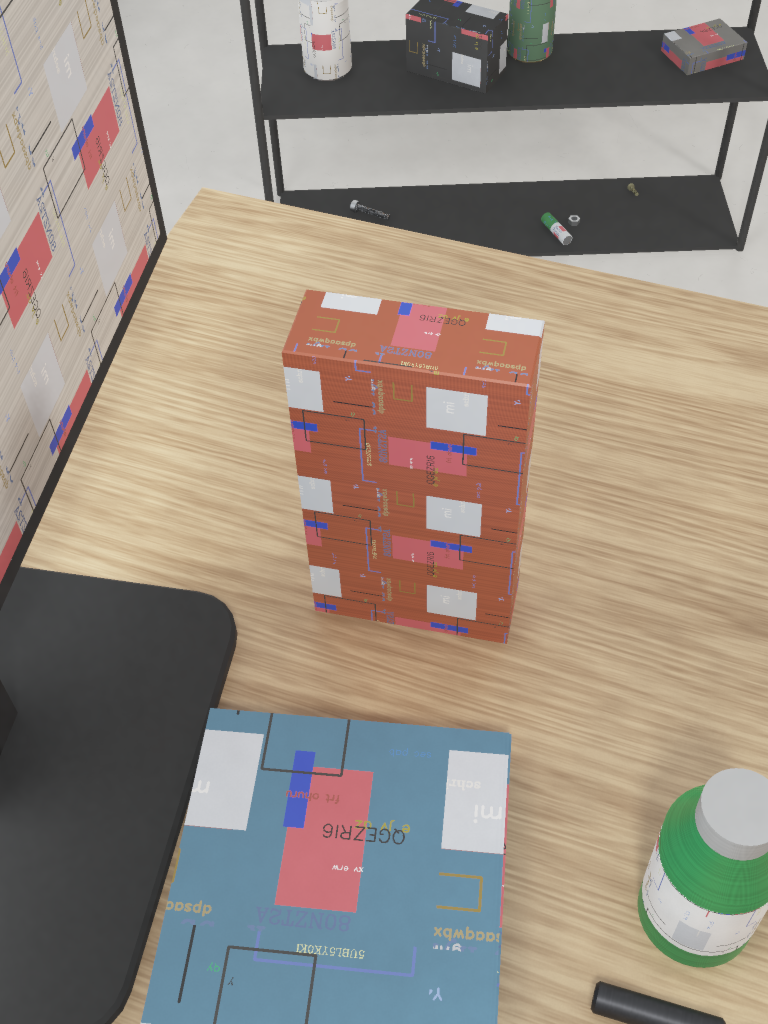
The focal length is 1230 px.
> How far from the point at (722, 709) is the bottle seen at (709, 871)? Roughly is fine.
Somewhere around 14 centimeters.
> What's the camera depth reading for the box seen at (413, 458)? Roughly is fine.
It's roughly 51 centimeters from the lens.
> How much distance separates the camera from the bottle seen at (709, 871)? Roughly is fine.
I'd estimate 45 centimeters.
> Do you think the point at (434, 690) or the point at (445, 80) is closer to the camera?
Should be the point at (434, 690).
